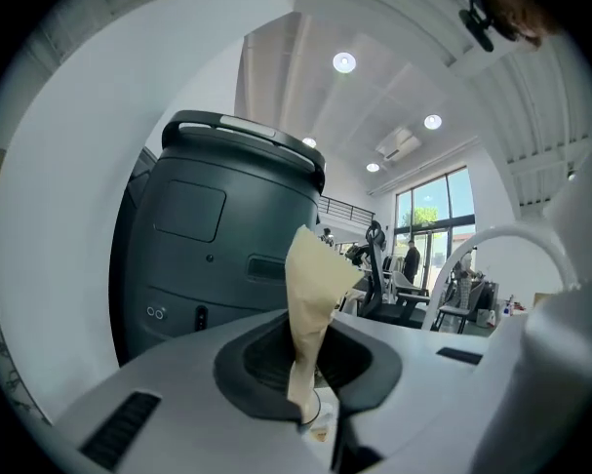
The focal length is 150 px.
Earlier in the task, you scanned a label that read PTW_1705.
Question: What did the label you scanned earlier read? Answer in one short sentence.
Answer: The label read PTW_1705.

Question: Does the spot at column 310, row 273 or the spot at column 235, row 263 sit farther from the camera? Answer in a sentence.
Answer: My answer is the spot at column 235, row 263.

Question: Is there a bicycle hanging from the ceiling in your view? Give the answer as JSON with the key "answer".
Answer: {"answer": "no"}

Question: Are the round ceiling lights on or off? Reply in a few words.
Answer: They are on.

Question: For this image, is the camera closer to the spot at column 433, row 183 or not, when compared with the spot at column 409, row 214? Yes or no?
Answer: Yes

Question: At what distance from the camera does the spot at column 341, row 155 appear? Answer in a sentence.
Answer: It's roughly 5.49 m from the lens.

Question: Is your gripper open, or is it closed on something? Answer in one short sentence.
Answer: My gripper is closed on a crumpled beige piece of material.

